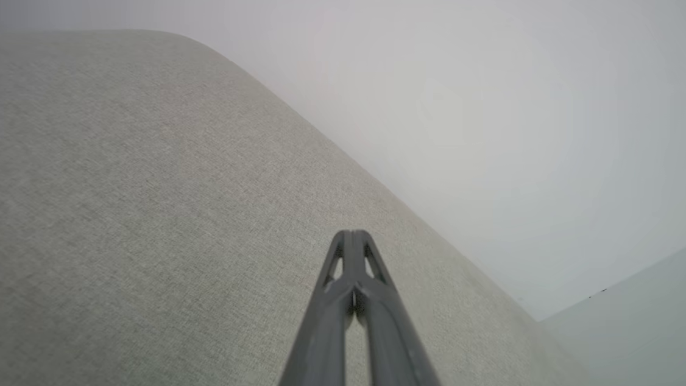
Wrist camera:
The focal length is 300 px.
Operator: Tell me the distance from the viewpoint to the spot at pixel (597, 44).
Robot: 18.7 in
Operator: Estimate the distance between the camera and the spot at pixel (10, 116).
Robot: 7.5 in
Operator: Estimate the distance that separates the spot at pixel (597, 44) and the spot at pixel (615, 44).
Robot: 1.1 in
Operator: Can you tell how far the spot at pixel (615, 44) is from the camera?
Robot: 18.3 in
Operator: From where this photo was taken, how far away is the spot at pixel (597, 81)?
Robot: 19.7 in
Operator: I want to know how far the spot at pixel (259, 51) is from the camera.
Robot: 23.5 in
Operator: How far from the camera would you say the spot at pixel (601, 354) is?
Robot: 31.6 in
